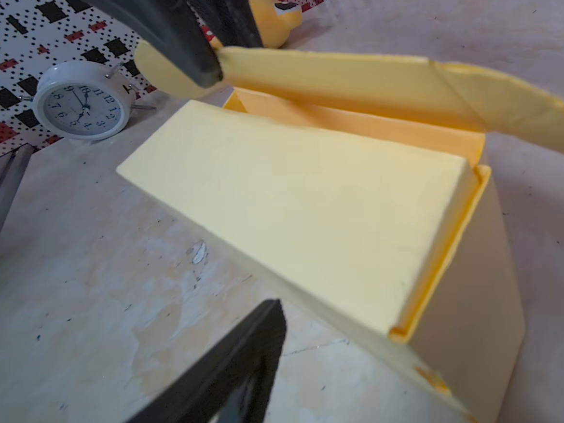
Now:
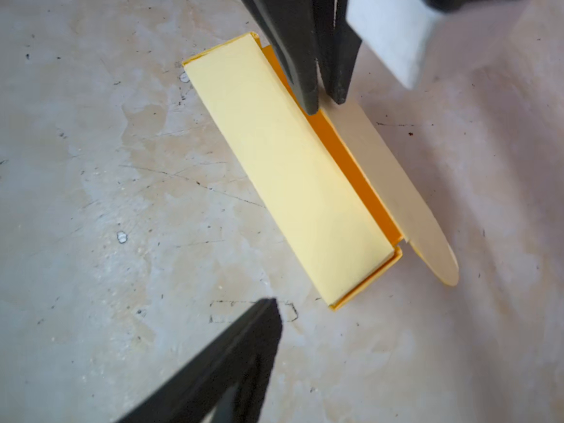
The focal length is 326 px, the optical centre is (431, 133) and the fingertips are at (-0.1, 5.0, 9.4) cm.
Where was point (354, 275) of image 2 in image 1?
[421, 247]
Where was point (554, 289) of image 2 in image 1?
out of view
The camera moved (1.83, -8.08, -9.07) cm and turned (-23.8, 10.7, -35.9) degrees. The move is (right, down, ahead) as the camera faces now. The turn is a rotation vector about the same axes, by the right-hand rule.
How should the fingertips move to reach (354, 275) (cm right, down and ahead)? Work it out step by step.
Same point in image 1: (421, 247)
Lens distortion: small
Without the rotation = (421, 247) rotated by (23.8, -10.7, 35.9) degrees = (340, 71)
Shift in y = 71 - 275 = -204 px
Pixels from centre = 71 - 133 = -62 px
Depth = (focal length · move down - pixels from centre · move ahead) / shift = (326 · (-8.08) - (-62) · (-9.07)) / (-204) = (-2634.08 - 562.34) / (-204) = -3196.42 / (-204) = 15.7 cm
Right of the camera ≈ -3.7 cm
Down from the camera ≈ 6.4 cm
Offset = (right, down, depth) - fingertips = (-3.7, 6.4, 15.7) - (-0.1, 5.0, 9.4) = (-3.6, 1.4, 6.3) cm
If I closed now, would that point be between the fingertips? no
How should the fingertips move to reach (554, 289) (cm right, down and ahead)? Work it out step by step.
Same point in image 1: out of view, so can't triangulate
Depth ≈ 29.5 cm
Right of the camera ≈ 11.1 cm
Down from the camera ≈ 13.3 cm
Offset = (right, down, depth) - fingertips = (11.1, 13.3, 29.5) - (-0.1, 5.0, 9.4) = (11.2, 8.3, 20.1) cm
If I closed now, would that point be between the fingertips? no
